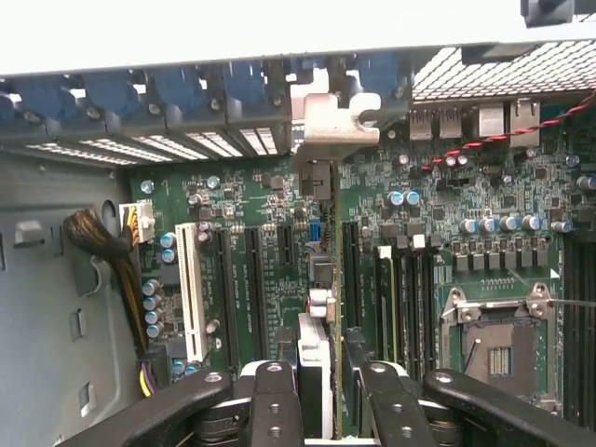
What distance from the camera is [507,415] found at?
0.272 feet

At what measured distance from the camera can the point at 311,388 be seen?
0.401 feet

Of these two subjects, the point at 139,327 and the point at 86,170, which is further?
the point at 139,327

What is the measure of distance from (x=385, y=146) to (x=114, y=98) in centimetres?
16.3

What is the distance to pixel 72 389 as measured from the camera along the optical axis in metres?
0.17

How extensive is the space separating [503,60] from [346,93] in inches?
1.80

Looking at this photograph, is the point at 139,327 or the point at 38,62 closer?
the point at 38,62

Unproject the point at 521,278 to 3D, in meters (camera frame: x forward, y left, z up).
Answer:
(0.237, -0.147, -0.033)

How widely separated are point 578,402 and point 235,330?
0.768 feet

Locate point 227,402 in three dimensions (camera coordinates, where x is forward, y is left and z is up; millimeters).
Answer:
(94, 18, -45)

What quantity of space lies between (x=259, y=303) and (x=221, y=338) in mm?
36

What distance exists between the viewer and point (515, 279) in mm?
237

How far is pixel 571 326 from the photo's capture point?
0.773ft

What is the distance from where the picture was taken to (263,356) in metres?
0.23

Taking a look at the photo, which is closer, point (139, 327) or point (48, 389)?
point (48, 389)

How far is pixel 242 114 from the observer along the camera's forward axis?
0.398ft

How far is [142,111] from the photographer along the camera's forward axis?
0.393 feet

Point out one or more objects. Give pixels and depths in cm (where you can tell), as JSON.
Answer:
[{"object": "green motherboard", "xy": [466, 185], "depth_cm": 23.1}, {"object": "gpu", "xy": [318, 278]}, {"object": "empty processor socket", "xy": [498, 345], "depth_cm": 23.8}]
